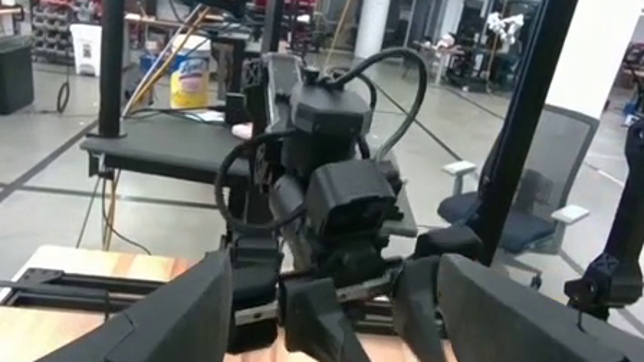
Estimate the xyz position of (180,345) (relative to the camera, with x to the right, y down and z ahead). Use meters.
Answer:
(-0.022, 0.025, 0.069)

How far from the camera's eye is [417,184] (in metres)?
3.600

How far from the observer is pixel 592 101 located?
143.15 inches

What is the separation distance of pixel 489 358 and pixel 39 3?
524.2 centimetres

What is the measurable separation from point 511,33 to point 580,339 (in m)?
5.528

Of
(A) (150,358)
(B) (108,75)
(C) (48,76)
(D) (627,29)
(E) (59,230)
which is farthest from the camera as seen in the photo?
(C) (48,76)

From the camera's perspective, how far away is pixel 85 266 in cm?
84.0

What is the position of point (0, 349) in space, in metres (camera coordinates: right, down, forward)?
(-0.436, 0.229, 0.595)

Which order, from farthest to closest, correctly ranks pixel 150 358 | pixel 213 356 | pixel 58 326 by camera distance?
pixel 58 326
pixel 213 356
pixel 150 358

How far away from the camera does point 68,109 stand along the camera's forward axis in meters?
4.196

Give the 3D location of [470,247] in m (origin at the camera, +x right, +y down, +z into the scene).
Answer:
(0.109, 0.050, 0.350)

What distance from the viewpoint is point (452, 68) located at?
16.846 ft

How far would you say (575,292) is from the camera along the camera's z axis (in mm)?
854

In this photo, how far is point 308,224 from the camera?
325 mm

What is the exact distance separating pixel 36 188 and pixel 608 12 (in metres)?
4.050

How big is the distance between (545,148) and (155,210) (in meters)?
2.220

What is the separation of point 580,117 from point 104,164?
2382 mm

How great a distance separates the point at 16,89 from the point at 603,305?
4.460m

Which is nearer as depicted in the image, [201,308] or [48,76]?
[201,308]

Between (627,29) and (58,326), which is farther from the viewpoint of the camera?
(627,29)

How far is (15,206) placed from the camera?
2532mm

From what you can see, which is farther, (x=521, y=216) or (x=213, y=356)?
(x=521, y=216)

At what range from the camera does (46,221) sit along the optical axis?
2444 millimetres
